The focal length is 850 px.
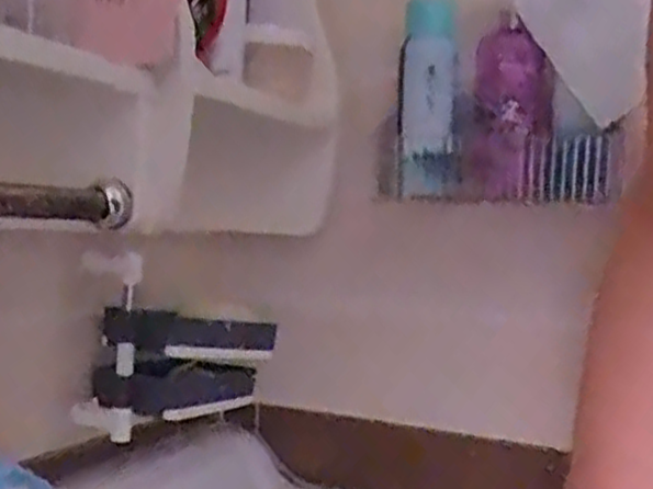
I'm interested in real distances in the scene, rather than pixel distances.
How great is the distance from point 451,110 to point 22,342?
35.4 centimetres

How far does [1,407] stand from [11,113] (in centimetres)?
20.8

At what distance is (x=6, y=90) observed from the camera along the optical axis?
45.5cm

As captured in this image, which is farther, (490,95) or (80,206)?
(490,95)

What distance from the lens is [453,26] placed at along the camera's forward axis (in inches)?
25.81

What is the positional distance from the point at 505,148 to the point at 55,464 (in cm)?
39.9

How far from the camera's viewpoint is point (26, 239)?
0.535 metres

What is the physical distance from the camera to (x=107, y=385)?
0.586 m

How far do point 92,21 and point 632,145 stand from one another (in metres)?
0.367

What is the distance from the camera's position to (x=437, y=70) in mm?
654

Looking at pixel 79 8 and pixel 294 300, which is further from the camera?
pixel 294 300

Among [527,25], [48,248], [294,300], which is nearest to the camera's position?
[48,248]

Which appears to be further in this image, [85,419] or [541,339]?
[541,339]

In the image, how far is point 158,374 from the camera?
61.0 cm

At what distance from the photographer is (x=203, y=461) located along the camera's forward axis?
0.686 meters

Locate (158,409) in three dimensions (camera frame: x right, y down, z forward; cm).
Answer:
(-12.2, 12.0, 60.6)

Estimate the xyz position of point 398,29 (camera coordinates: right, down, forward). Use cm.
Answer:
(6.3, -19.0, 76.7)

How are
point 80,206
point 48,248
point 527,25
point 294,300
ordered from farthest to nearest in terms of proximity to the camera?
point 294,300 → point 527,25 → point 48,248 → point 80,206

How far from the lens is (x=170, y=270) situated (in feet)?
2.081

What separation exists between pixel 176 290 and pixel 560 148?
300 millimetres

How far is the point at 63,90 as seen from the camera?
1.618 ft

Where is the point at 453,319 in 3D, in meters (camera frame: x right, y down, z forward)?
(0.103, 0.061, 0.697)

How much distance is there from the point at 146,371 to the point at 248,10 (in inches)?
10.73
